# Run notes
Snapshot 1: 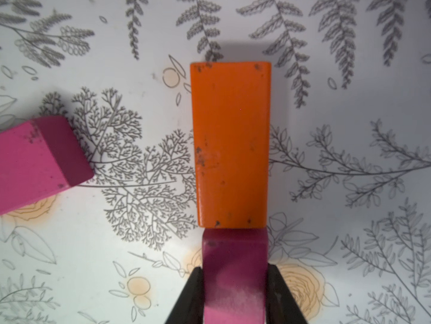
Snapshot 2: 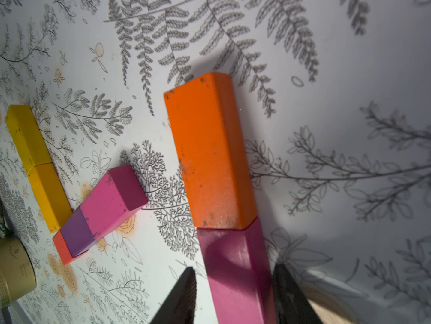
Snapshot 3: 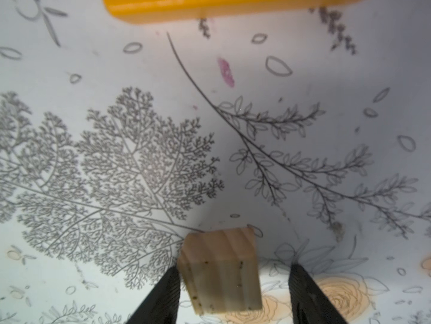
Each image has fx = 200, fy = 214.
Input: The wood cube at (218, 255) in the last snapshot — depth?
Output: ~7.9 cm
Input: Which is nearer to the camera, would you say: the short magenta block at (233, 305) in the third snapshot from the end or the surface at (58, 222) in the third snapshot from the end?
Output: the short magenta block at (233, 305) in the third snapshot from the end
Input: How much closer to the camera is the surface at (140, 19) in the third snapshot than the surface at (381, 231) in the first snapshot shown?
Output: 3.7 cm
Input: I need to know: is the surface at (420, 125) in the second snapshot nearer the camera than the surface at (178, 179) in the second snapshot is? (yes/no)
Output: yes
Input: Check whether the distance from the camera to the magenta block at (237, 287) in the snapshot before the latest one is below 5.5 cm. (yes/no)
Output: no
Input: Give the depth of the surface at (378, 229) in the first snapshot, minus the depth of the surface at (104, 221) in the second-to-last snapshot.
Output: -5.4 cm
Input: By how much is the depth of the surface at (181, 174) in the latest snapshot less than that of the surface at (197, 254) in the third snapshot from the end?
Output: 2.8 cm
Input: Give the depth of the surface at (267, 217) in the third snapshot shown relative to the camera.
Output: ~8.1 cm
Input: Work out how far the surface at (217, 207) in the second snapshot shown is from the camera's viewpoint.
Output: ~8.5 cm
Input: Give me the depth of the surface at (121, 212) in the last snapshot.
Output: ~8.7 cm
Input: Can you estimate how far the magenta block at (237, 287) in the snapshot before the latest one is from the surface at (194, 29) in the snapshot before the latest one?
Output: ~10.9 cm
